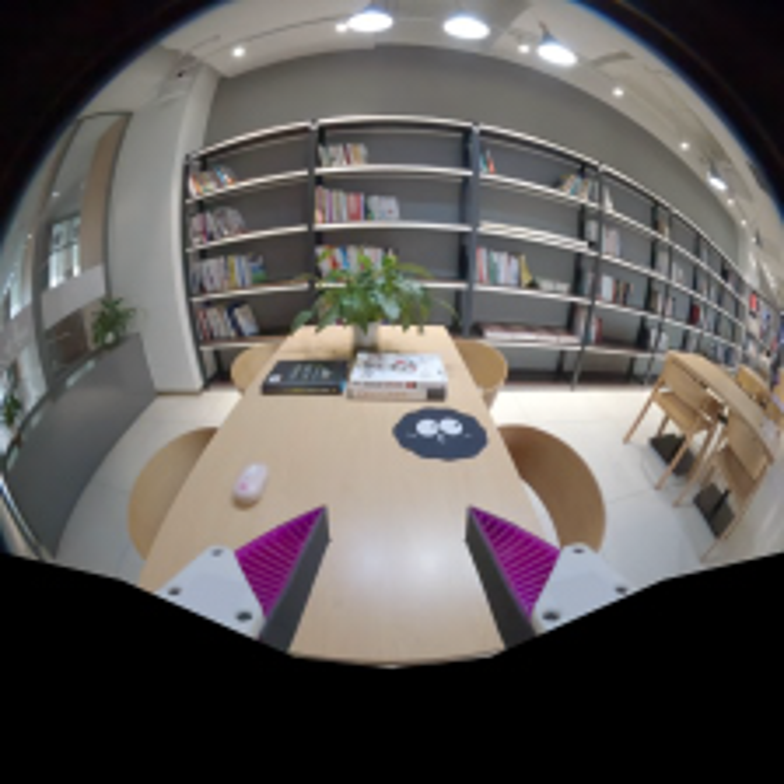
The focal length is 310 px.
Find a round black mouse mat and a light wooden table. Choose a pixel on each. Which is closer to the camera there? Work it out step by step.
Round black mouse mat: at (439, 435), depth ≈ 70.0 cm
Light wooden table: at (369, 526), depth ≈ 47.9 cm
Depths: 47.9 < 70.0
Closer to the camera: light wooden table
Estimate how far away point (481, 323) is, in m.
2.47
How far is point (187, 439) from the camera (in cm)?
70.4
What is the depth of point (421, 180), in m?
1.91
